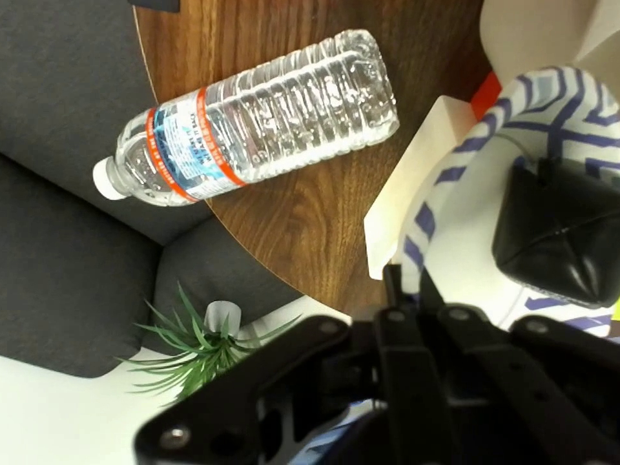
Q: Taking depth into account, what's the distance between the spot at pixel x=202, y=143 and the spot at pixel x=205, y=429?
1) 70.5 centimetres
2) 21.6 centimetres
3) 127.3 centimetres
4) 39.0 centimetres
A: 2
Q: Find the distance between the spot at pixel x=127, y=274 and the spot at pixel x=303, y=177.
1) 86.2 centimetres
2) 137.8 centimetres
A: 1
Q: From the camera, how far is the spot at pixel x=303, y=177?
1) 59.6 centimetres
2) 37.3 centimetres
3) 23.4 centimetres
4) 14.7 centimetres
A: 2
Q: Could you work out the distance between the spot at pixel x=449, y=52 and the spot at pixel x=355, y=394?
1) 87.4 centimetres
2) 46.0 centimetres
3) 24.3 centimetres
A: 3
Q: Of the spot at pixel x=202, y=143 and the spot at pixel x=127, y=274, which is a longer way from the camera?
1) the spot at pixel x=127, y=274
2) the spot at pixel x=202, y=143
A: 1
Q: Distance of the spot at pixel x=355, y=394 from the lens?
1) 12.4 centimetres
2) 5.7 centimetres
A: 1
